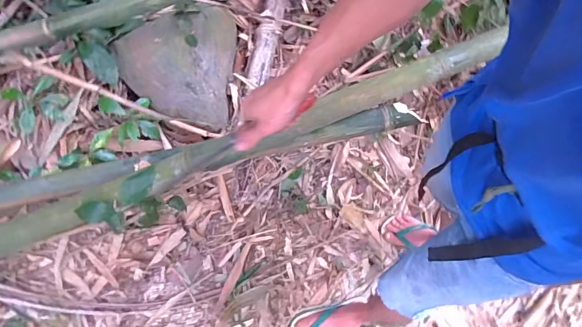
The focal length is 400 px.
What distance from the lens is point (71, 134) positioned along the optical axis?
112.1 cm

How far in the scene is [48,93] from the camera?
3.425ft

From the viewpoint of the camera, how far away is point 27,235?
2.685ft

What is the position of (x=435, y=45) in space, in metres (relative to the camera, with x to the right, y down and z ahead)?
(0.373, -0.304, 0.989)

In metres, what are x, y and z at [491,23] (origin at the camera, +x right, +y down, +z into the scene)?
(0.481, -0.335, 0.913)

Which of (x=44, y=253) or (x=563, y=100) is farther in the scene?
(x=44, y=253)

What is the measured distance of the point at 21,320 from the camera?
41.51 inches

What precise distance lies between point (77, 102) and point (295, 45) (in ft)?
2.057

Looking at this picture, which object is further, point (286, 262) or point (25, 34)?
point (286, 262)

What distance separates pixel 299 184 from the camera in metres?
1.205

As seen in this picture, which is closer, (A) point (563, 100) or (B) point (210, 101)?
(A) point (563, 100)

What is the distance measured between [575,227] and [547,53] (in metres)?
0.188

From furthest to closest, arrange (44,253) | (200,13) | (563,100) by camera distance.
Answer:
(44,253), (200,13), (563,100)

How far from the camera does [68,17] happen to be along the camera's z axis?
83.0 cm

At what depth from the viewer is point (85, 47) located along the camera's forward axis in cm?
94.5

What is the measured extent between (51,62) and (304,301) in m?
0.991

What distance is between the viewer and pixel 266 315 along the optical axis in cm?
116.0

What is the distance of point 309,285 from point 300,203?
0.815 feet

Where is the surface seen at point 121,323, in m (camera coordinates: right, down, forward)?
(-0.445, 0.422, 1.093)

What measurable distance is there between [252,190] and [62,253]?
0.518 metres

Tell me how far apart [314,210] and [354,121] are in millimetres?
457

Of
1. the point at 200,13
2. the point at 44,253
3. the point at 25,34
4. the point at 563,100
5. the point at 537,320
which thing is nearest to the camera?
the point at 563,100

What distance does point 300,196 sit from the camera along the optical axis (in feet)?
3.967
